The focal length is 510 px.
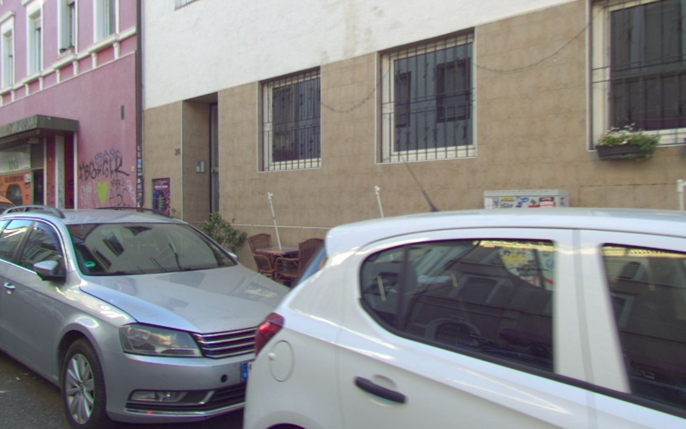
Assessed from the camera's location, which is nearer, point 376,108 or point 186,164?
point 376,108

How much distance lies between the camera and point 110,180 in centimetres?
1157

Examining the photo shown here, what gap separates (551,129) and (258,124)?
15.2ft

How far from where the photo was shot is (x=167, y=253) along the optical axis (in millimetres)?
5338

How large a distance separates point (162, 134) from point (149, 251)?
18.3ft

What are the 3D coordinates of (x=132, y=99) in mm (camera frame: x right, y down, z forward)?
(-4525, -2394, 10821)

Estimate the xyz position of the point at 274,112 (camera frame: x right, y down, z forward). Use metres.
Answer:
(-1.14, -1.63, 8.37)

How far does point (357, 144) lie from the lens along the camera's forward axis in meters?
6.97

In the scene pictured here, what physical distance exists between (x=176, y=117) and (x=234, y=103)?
1802mm

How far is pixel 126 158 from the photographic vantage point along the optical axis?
11032 mm

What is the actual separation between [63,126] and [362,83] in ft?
29.7

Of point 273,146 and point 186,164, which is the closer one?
point 273,146

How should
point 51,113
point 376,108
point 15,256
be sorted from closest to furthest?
1. point 15,256
2. point 376,108
3. point 51,113

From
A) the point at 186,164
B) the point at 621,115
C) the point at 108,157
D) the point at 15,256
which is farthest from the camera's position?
the point at 108,157

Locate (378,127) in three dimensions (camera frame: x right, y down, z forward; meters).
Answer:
(0.47, -1.11, 6.76)

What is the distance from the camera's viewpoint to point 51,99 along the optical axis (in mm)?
13807

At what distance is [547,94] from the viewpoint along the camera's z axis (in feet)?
17.5

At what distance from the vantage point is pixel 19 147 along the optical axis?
15612 mm

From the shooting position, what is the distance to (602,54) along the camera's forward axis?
16.7ft

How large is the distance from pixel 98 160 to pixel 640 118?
438 inches

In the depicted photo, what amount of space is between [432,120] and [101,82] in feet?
29.4

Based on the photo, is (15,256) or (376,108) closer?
(15,256)

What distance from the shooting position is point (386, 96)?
680 cm
